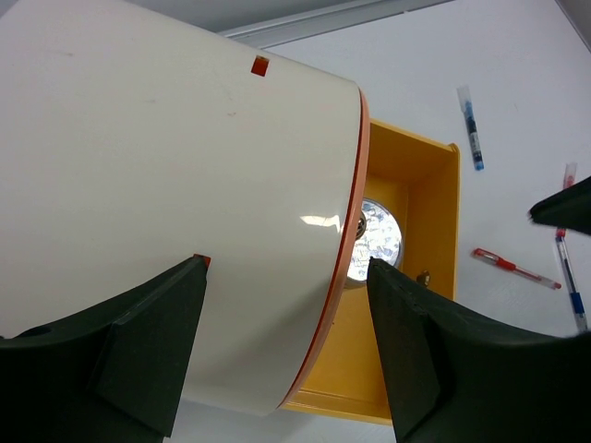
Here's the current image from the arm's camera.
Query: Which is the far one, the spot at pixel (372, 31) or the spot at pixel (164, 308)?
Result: The spot at pixel (372, 31) is further.
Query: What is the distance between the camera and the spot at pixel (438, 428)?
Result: Around 78 mm.
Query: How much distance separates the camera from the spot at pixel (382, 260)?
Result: It's 138 mm away.
